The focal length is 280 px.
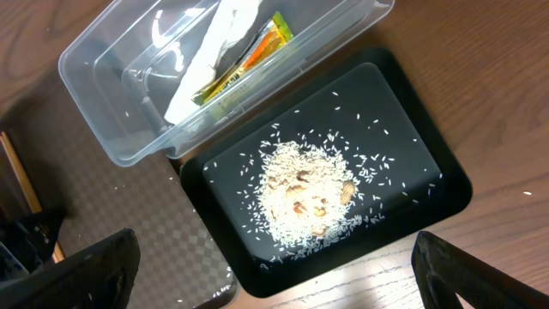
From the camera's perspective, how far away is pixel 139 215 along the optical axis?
1.303 feet

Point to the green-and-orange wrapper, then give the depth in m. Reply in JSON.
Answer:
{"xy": [249, 56], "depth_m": 0.307}

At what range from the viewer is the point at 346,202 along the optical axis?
1.068 ft

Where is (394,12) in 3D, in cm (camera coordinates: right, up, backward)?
(12.8, 14.7, -28.8)

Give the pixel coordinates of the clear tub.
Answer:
(104, 129)

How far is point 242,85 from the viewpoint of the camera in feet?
0.823

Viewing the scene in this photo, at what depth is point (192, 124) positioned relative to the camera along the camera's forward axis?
0.879ft

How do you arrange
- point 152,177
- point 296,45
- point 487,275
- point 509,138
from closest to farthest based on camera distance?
1. point 487,275
2. point 296,45
3. point 509,138
4. point 152,177

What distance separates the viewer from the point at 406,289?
323mm

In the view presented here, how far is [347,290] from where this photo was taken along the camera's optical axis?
34.0 cm

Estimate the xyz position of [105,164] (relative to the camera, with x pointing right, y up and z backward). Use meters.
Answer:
(-0.242, -0.016, -0.400)

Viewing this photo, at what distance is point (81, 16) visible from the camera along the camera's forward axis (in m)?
0.378

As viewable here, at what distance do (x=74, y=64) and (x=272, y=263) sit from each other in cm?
31.8

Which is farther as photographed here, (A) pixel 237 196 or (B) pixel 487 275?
(A) pixel 237 196

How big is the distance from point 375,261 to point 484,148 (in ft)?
0.558

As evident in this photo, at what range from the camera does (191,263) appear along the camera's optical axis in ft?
1.269

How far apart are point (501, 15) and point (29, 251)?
0.596m

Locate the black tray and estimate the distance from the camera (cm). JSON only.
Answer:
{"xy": [446, 189], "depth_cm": 29.8}

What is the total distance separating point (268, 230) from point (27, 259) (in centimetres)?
30.2

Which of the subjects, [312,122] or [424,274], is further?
[312,122]

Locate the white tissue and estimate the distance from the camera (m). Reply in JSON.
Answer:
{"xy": [214, 43], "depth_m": 0.314}
